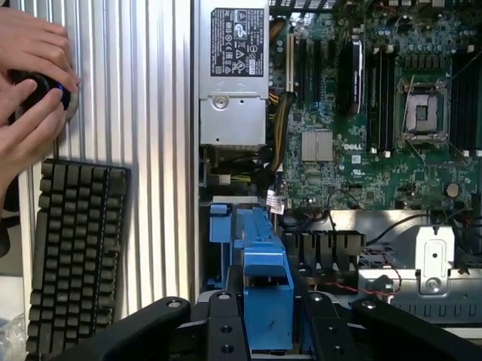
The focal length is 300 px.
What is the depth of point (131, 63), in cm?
44.6
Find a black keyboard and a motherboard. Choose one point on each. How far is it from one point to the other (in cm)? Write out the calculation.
Black keyboard: pixel (79, 231), depth ≈ 42.0 cm
Motherboard: pixel (382, 74), depth ≈ 41.6 cm
Offset across the image ≈ 48.5 cm
Depth offset = 42.0 - 41.6 = 0.4 cm
Distance = √(offset across the image² + depth offset²) = √(48.5² + 0.4²) = 48.5 cm
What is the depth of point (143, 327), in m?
0.09
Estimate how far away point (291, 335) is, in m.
0.12
